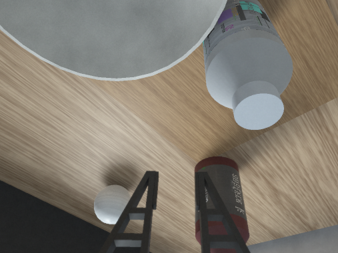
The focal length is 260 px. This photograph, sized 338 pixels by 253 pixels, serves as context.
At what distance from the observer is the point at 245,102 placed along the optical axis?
153 mm

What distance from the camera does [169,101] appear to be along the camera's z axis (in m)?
0.318

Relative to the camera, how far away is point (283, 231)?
1.814ft

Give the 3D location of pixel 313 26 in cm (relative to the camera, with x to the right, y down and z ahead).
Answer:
(13.9, -9.7, 24.2)

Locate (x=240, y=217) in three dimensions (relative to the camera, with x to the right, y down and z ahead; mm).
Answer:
(91, 115, 324)

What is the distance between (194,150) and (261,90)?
23.8 centimetres

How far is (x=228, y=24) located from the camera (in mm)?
188

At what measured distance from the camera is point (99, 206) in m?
0.417

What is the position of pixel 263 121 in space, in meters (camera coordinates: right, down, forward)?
(0.061, -0.003, 0.162)

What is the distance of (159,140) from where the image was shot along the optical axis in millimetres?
372

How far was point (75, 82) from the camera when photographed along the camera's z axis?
30.9cm

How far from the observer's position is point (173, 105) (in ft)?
1.054

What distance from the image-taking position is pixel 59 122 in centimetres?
35.8
